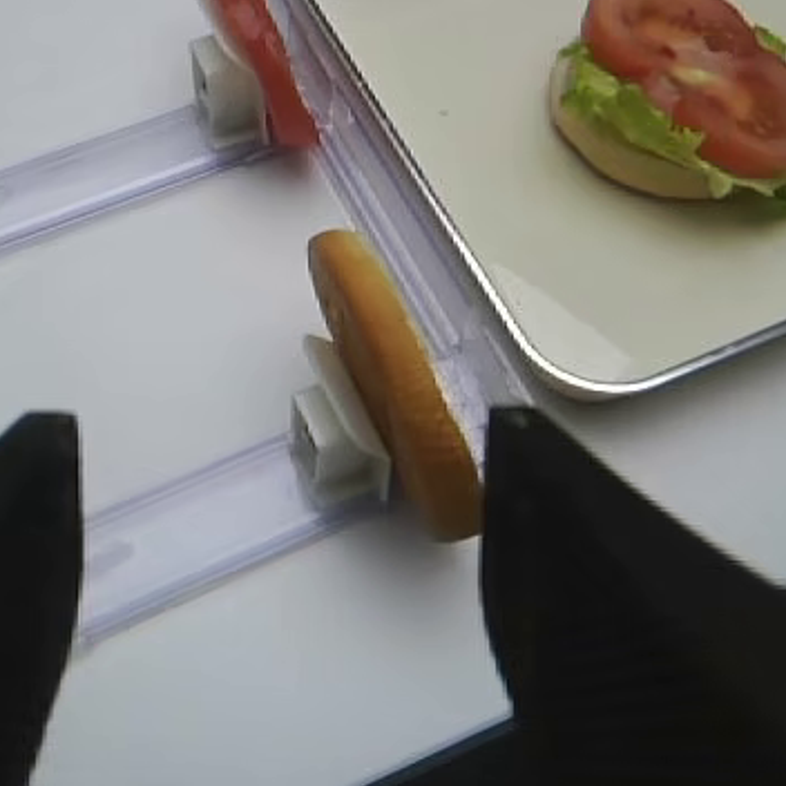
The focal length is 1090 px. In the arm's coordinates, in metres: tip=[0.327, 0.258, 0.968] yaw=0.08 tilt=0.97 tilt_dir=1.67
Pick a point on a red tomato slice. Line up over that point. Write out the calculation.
Red tomato slice: at (646, 18)
Going straight down, the gripper lands at: (303, 779)
Error right in the picture ~ 0.132 m
Error up in the picture ~ 0.241 m
Picture right, in the arm's axes = (cos(yaw), sin(yaw)) = (cos(0.08), sin(0.08)) = (0.997, 0.080)
Picture up, in the arm's axes = (-sin(yaw), cos(yaw)) = (-0.080, 0.997)
Move = error right * picture right + error up * picture up = 0.132 * (0.997, 0.080) + 0.241 * (-0.080, 0.997) = (0.112, 0.251) m
Goal = tip + move = (0.327, 0.258) + (0.112, 0.251) = (0.439, 0.509) m
Distance to move = sqrt(0.112**2 + 0.251**2) = 0.275 m
Already lined up (within 0.02 m)? 0.275 >= 0.02, so no
